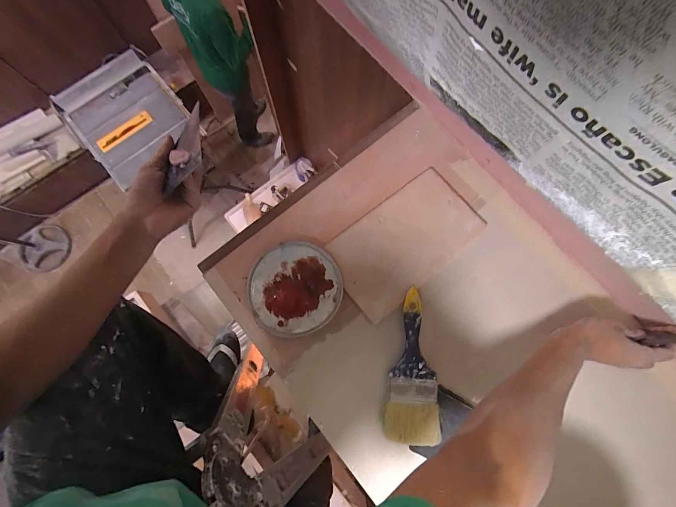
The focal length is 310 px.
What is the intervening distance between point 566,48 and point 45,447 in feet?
1.90

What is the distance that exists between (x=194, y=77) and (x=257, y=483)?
1966mm

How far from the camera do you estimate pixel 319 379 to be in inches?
19.89

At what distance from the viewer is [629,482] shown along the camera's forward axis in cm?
45.1

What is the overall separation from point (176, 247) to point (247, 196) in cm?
97.1

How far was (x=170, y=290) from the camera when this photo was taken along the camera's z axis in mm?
2282

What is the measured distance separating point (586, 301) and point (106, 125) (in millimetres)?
2066

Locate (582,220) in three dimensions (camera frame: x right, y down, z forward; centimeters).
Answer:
(12.3, -1.7, 15.6)

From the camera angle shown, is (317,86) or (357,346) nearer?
(357,346)

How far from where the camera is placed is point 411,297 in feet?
1.61

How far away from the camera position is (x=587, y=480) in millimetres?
446

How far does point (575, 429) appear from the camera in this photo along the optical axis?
1.504 ft

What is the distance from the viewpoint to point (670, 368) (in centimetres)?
46.7

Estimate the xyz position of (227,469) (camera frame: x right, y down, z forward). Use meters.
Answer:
(-0.155, 0.304, 0.440)

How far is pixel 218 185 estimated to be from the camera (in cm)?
225.3

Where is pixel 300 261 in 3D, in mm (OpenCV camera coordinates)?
(-62, 13, 513)

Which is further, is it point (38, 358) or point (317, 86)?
point (317, 86)

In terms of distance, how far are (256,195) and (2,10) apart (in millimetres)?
1216

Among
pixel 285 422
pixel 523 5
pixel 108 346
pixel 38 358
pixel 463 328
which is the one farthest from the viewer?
pixel 285 422

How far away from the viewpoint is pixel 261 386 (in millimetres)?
2217

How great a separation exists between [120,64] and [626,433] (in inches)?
80.61

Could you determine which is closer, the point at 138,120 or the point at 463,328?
the point at 463,328

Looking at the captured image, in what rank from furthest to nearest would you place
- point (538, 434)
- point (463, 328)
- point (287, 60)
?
1. point (287, 60)
2. point (463, 328)
3. point (538, 434)
